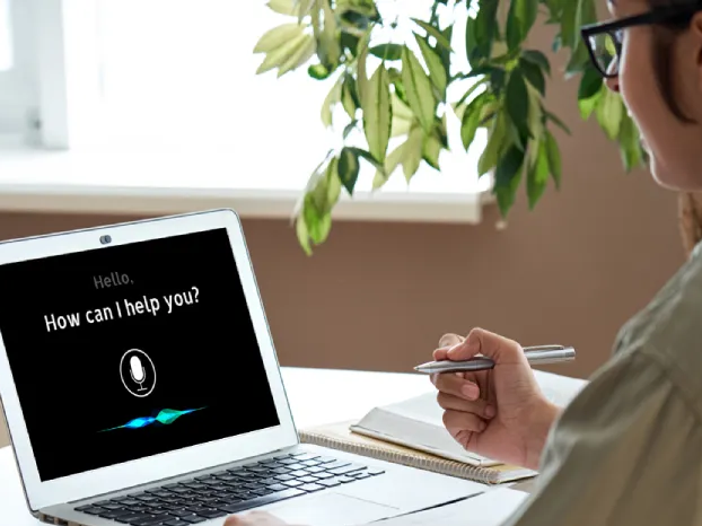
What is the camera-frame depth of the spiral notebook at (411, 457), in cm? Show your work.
Edges: (308, 427), (529, 478)
Actual size across the line of sight ~ 22.3 cm
Apparent size = sqrt((529 - 308)**2 + (478 - 427)**2) = 227 px
Focal length ~ 2610 px
Distance from the camera = focal length * actual size / apparent size = 2610 * 22.3 / 227 = 256.4 cm
